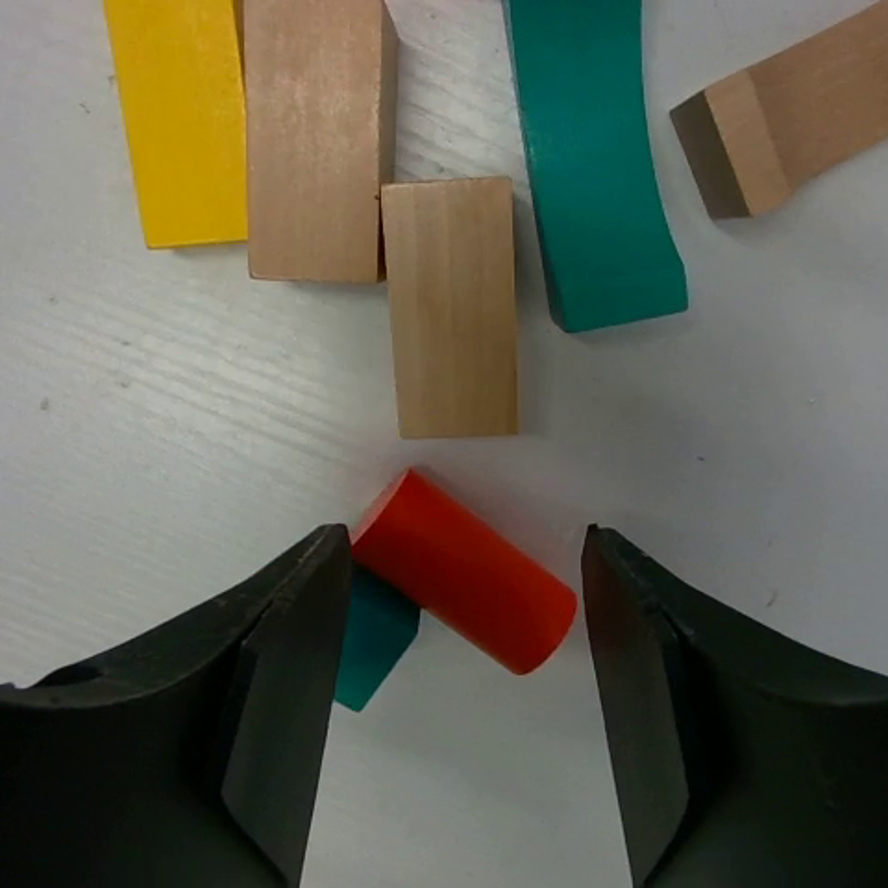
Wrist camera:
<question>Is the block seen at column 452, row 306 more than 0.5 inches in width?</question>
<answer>Yep</answer>
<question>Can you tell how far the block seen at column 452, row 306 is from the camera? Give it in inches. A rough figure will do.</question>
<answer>Approximately 6 inches</answer>
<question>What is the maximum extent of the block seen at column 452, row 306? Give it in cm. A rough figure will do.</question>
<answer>Approximately 5 centimeters</answer>
